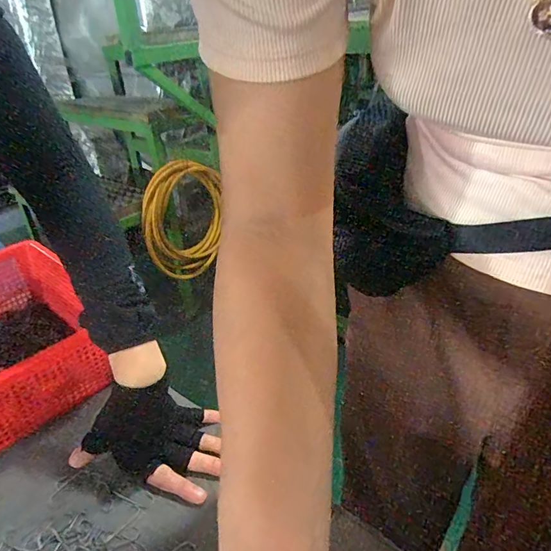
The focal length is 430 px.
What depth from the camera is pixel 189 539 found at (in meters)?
0.351

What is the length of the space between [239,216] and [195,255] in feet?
4.204

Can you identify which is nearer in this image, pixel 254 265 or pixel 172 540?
pixel 254 265

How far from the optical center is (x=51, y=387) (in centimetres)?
44.5

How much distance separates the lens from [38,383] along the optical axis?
428mm

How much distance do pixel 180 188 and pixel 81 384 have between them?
3.297 feet

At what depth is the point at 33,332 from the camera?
608 mm

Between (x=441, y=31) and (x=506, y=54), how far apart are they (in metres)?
0.029

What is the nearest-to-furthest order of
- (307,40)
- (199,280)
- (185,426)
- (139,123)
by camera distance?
(307,40), (185,426), (199,280), (139,123)

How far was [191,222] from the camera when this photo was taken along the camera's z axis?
4.863 ft

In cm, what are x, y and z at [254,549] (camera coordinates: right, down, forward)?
(-1.0, 12.5, 19.7)

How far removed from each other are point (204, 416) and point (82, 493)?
0.437 ft

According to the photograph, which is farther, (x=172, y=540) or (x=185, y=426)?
(x=185, y=426)

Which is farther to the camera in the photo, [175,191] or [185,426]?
[175,191]

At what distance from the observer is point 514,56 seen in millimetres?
195

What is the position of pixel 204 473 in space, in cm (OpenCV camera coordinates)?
(-6.8, 18.6, 40.2)

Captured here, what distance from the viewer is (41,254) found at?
659 millimetres

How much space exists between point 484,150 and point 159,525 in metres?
0.385

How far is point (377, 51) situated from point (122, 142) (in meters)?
1.893

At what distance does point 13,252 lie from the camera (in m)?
0.640

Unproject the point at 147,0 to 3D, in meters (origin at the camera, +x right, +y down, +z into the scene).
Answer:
(-0.521, -1.105, 1.733)

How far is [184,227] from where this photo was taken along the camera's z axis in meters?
1.463

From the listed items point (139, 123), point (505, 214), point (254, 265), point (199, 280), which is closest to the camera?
point (254, 265)
